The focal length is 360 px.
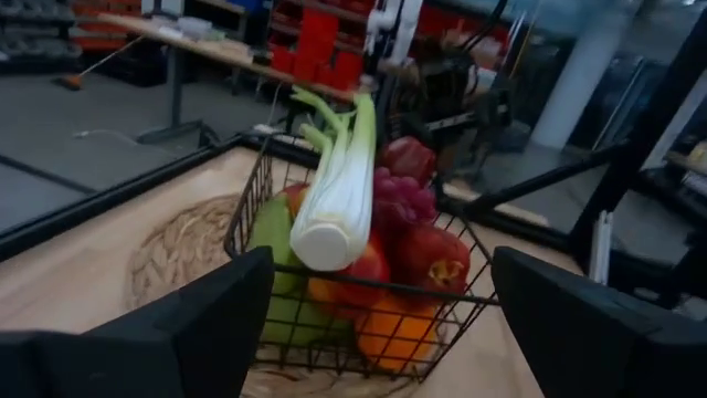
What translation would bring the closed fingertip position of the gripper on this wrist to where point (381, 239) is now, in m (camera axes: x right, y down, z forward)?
(0.014, 0.015, 0.224)

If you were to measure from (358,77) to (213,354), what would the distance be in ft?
8.041

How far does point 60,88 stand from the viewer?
3491 millimetres

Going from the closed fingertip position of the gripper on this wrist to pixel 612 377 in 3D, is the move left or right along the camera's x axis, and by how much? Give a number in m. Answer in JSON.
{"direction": "right", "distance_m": 0.037}

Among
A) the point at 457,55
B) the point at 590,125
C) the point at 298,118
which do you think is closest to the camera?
the point at 457,55

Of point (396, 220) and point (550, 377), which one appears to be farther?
point (396, 220)

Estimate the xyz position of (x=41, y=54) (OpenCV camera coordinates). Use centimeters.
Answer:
(-324.4, -152.5, 365.3)

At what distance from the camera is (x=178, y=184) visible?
1.874 feet

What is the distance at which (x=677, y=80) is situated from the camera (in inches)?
23.14

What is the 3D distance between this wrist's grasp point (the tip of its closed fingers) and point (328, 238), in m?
0.114

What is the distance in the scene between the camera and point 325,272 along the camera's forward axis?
24.6cm

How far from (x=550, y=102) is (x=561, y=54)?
1.855ft

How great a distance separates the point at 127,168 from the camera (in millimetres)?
2484

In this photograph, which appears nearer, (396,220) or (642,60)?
(396,220)

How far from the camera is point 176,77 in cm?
315.4

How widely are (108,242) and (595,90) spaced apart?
5.268 meters

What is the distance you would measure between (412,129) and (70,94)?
165.77 inches

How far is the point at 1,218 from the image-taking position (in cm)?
174.7

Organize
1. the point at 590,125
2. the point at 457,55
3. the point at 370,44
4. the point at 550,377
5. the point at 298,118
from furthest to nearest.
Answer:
the point at 590,125 → the point at 298,118 → the point at 370,44 → the point at 457,55 → the point at 550,377

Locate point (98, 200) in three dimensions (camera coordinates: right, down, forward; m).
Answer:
(-0.328, -0.002, 0.451)

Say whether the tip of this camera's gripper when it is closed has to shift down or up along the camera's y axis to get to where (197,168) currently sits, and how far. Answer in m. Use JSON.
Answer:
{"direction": "up", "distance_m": 0.080}

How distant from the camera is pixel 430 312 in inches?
12.42

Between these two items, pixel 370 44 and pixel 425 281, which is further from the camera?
pixel 370 44

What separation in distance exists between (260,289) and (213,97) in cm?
484.5

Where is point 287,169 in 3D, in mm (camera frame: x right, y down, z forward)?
(-141, -68, 739)

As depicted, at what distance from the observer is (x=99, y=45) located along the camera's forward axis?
4285 mm
